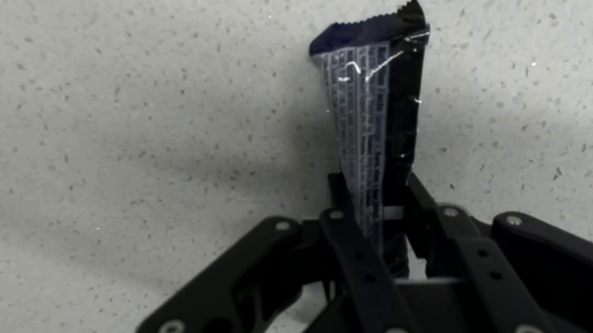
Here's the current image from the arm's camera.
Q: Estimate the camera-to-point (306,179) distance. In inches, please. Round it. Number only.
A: 7
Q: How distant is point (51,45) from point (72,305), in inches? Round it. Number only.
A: 6
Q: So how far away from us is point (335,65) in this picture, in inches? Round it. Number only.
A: 5
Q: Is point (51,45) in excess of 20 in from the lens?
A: No
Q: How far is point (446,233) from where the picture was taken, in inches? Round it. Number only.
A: 4
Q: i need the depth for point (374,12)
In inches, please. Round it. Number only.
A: 6
